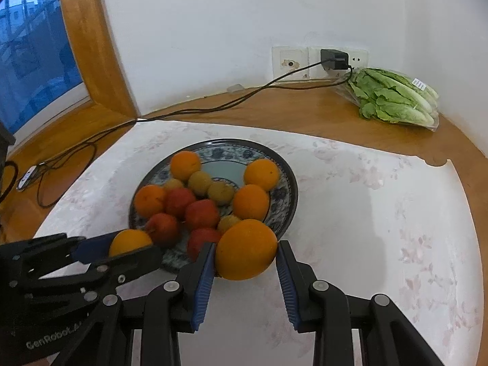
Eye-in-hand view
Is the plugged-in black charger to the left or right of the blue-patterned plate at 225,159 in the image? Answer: Right
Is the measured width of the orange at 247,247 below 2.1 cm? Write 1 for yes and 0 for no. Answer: 0
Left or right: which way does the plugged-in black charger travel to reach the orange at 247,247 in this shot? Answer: Left
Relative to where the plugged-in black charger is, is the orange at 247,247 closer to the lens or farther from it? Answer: Closer
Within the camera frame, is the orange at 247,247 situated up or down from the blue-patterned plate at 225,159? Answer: Down
